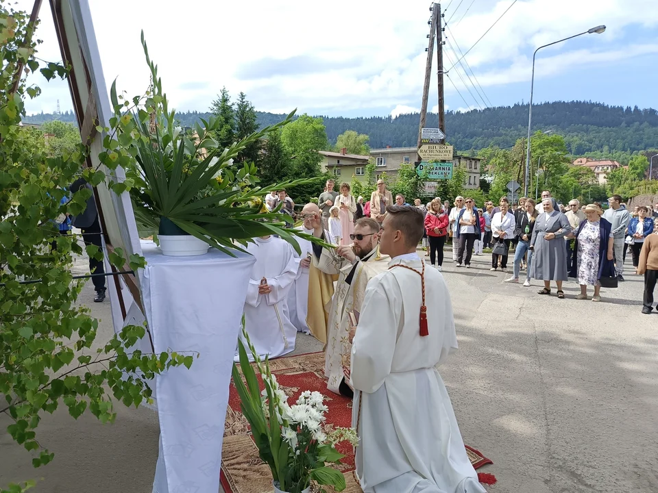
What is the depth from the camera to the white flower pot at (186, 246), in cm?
229.9
